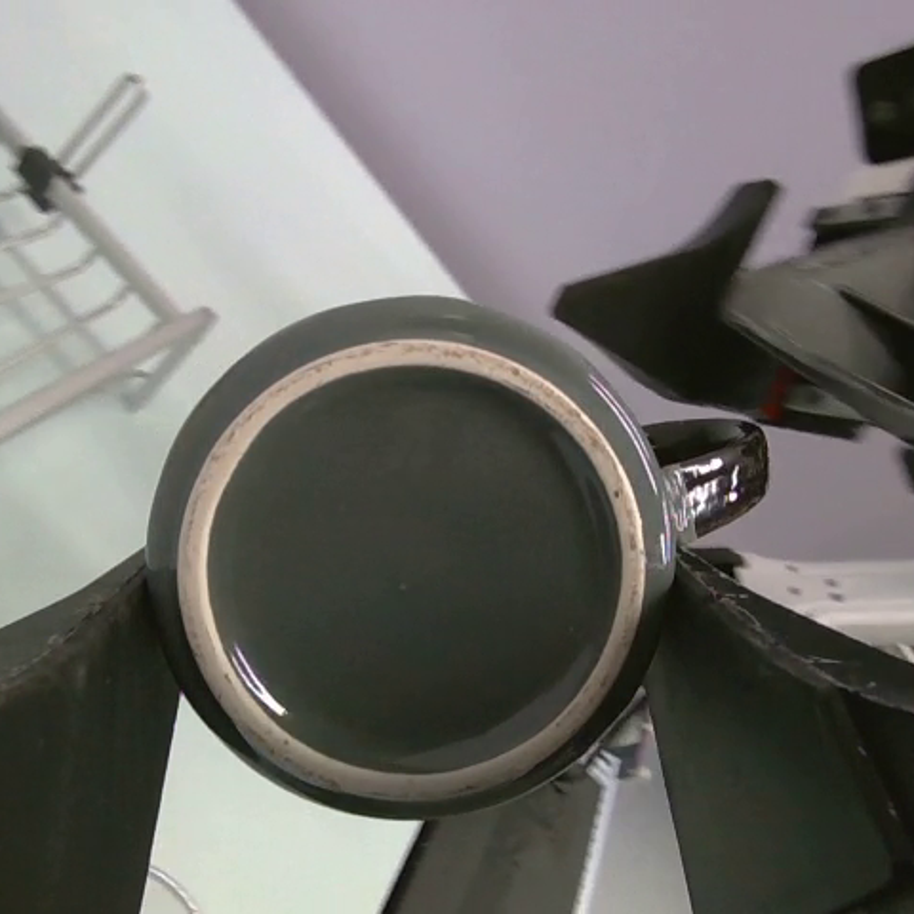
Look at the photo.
The dark grey mug at 412,572 measures 8.2 cm across.
Along the camera's viewing axis, the dark grey mug at 412,572 is 11.6 cm out.
